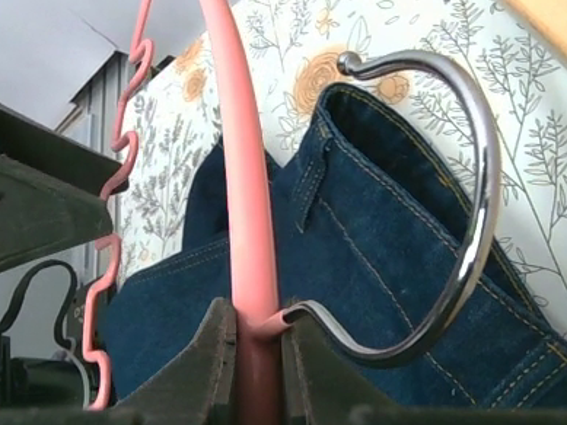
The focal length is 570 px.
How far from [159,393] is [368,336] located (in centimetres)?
17.7

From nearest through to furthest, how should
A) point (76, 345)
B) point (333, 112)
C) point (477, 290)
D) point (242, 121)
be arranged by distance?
1. point (242, 121)
2. point (477, 290)
3. point (333, 112)
4. point (76, 345)

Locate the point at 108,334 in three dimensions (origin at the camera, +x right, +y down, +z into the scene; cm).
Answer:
(-11.2, 7.8, 35.9)

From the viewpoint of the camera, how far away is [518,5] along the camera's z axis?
0.209 metres

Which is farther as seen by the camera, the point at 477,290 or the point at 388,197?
the point at 388,197

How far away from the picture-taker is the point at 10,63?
0.554 metres

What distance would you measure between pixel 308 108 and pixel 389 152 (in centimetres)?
9.0

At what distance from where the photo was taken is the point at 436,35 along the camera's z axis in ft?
0.978

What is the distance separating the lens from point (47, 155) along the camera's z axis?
0.251 m

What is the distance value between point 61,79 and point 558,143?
0.495 metres

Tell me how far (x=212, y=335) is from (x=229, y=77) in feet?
0.283

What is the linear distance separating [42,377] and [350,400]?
39.1cm

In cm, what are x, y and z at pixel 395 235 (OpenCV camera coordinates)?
(4.5, 0.9, 23.3)

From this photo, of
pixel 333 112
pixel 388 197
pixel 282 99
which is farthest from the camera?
pixel 282 99

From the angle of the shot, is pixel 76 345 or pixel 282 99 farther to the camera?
pixel 76 345

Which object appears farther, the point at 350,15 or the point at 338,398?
the point at 350,15

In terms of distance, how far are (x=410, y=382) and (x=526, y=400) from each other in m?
0.047

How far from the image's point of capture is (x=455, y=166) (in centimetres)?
27.1

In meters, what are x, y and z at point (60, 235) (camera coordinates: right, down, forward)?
(-0.074, 0.008, 0.188)

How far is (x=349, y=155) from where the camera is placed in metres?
0.244

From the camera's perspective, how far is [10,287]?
0.618 metres

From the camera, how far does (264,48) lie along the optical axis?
402 mm

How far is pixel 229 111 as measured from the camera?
0.163 metres
